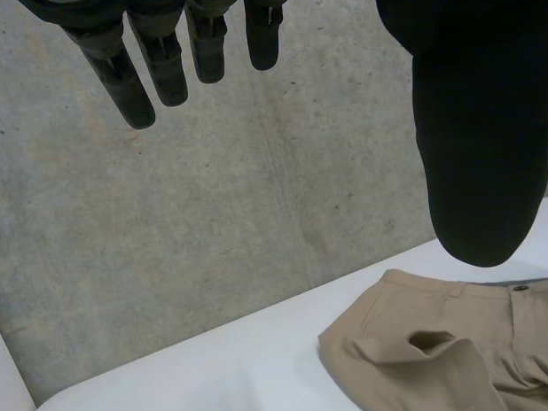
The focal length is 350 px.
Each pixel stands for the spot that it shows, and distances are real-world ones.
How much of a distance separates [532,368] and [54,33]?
831 millimetres

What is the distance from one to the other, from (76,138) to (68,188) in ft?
0.29

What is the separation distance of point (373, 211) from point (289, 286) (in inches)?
9.88

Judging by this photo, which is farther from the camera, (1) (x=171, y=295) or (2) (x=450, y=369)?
(1) (x=171, y=295)

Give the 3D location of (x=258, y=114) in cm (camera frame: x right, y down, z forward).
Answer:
(-3.0, -18.0, 68.9)

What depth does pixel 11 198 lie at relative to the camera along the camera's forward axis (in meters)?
0.60

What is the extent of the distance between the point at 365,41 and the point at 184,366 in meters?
0.73

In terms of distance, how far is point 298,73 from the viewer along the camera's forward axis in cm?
70.0

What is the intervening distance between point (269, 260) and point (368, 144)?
330 mm

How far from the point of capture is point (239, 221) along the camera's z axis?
702mm

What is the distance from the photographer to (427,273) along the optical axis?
2.201ft

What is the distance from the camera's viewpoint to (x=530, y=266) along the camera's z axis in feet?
1.92

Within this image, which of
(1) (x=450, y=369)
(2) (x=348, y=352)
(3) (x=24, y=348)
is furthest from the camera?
(3) (x=24, y=348)

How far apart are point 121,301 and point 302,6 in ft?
2.22

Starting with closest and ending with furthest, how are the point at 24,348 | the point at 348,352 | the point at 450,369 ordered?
the point at 450,369 → the point at 348,352 → the point at 24,348

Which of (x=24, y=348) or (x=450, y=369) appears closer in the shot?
(x=450, y=369)

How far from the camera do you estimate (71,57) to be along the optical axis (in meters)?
0.59

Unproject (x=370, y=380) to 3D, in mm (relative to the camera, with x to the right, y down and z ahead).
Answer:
(125, 227, 447)

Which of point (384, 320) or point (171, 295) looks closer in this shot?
point (384, 320)

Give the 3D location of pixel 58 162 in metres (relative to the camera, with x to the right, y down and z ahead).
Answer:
(-0.378, -0.075, 0.607)

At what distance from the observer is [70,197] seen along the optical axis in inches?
24.37

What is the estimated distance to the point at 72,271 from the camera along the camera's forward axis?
633mm

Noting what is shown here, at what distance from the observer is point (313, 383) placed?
1.541 ft
